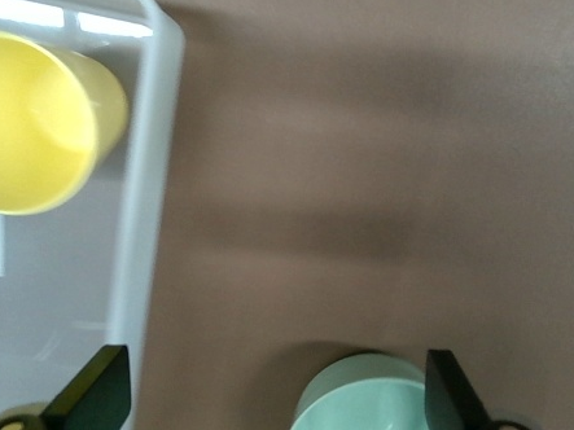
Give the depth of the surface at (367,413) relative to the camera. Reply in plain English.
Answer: About 0.363 m.
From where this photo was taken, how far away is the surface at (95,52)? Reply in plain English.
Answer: Close to 0.285 m.
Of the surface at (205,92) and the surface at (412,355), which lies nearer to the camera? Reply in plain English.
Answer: Should be the surface at (205,92).
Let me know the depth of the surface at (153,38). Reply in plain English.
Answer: It's roughly 0.232 m from the lens.
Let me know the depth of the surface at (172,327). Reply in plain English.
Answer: It's about 0.340 m away.
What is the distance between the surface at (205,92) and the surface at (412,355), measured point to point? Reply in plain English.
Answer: Straight line: 0.223 m.
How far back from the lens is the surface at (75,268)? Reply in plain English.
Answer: Looks like 0.326 m.
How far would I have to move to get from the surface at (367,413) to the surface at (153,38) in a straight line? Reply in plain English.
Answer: That's roughly 0.285 m.
